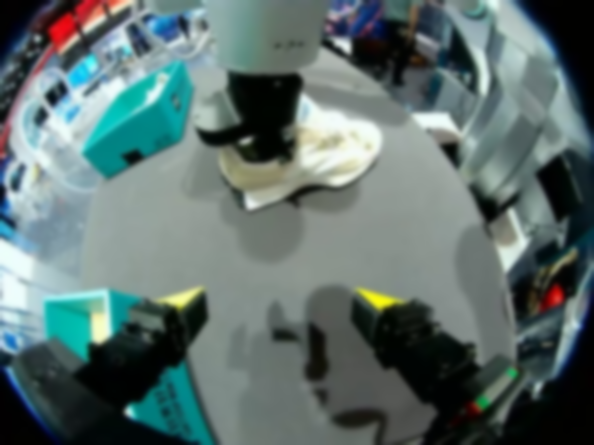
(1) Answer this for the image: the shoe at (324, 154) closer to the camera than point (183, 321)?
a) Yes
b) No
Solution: b
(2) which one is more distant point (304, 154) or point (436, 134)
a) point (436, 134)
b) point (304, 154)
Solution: a
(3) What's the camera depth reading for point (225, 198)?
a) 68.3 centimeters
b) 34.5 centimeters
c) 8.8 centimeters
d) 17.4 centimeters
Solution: b
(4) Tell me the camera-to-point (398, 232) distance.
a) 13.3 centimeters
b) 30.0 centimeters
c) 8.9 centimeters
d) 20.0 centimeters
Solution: b
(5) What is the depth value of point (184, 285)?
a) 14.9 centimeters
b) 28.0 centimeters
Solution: b
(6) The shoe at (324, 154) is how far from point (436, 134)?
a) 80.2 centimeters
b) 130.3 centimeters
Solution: a
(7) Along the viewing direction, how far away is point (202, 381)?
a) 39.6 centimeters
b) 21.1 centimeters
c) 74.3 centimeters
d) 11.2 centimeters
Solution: b
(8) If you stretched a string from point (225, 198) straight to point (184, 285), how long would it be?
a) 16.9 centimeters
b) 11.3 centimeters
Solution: a
